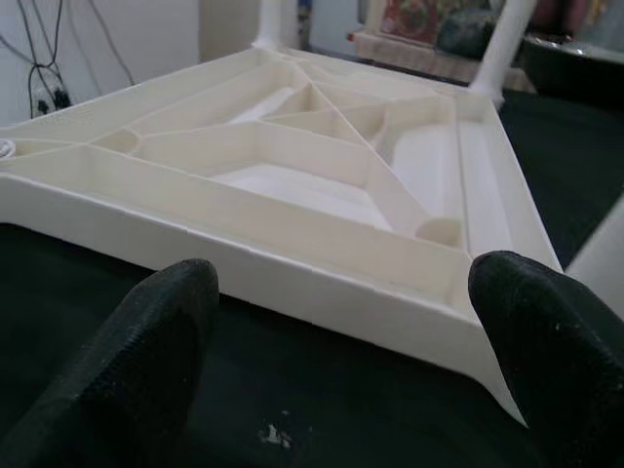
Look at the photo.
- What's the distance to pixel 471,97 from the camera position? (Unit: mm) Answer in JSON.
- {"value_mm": 500}
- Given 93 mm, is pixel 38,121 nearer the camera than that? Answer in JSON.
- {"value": false}
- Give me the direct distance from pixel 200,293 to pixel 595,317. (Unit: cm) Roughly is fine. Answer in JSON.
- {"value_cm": 7}
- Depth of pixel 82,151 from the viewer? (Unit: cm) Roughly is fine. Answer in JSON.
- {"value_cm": 19}
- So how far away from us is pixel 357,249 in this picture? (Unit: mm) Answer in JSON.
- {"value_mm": 165}
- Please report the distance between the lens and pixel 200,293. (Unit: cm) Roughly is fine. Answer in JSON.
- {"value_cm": 9}
